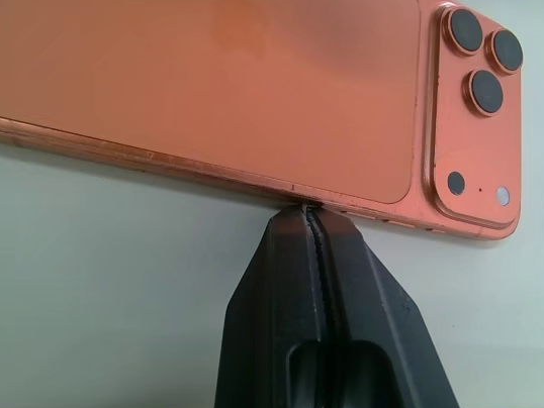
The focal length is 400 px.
Depth-wise, which is further back, pixel (347, 222) or pixel (461, 207)? -> Pixel (461, 207)
So how far away from us is pixel (267, 58) in this picture? -> 9.5 cm
What distance separates pixel (284, 166) from pixel (267, 58)? -> 2.7 cm
Estimate how far from the lens pixel (315, 125) is. -> 9.8 cm
Distance, pixel (315, 125) to pixel (48, 74)? -> 5.9 cm
Guess how far pixel (80, 346) is from the lens. -> 8.4 cm
